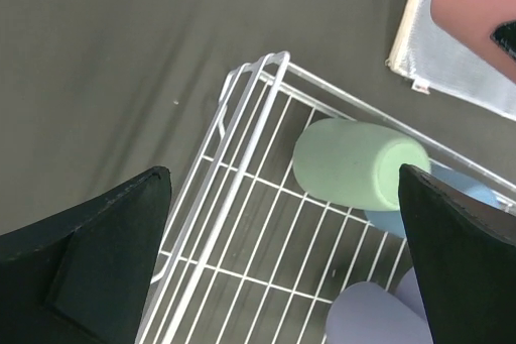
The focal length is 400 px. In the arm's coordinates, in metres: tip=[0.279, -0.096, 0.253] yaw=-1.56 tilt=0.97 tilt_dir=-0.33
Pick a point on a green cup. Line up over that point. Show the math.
Green cup: pixel (356, 164)
Where the gripper would land: (176, 149)
Error right in the image ≈ 0.104 m
Error up in the image ≈ -0.007 m
Image right, in the arm's axes = (cos(yaw), sin(yaw)) = (cos(-1.56), sin(-1.56)) = (0.011, -1.000)
Image up, in the arm's axes = (-sin(yaw), cos(yaw)) = (1.000, 0.011)
Move = error right * image right + error up * image up = 0.104 * (0.011, -1.000) + (-0.007) * (1.000, 0.011) = (-0.006, -0.104) m
New position = tip + move = (0.279, -0.096) + (-0.006, -0.104) = (0.273, -0.200) m
Distance to move = sqrt((-0.006)^2 + (-0.104)^2) = 0.104 m
Lined up to begin with (within 0.02 m)? 0.104 >= 0.02, so no
